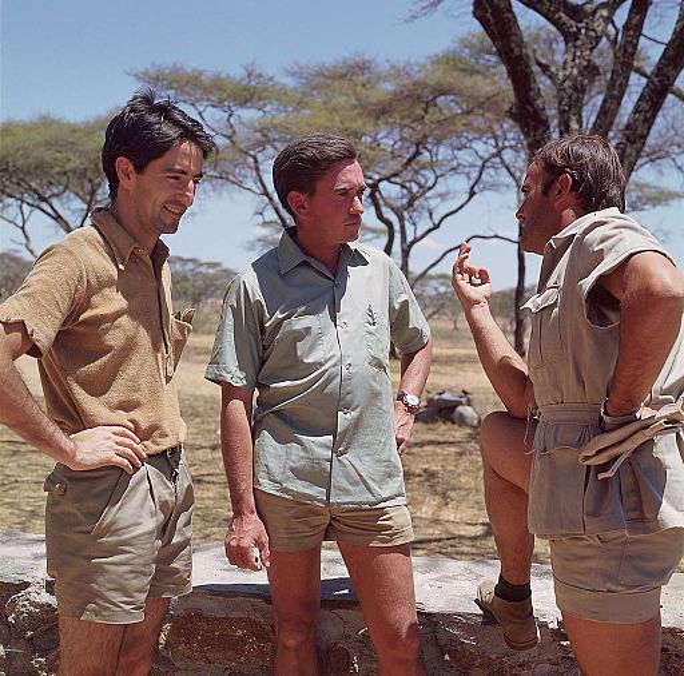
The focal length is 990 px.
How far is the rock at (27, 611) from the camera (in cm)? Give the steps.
Endpoints: (8, 623), (55, 600)
Real span ≈ 14.7 cm
Span in the image = √((55 - 8)² + (623 - 600)²) = 52 px
Distance from the camera = focal length · real span / span in the image = 990 · 14.7 / 52 = 279.9 cm
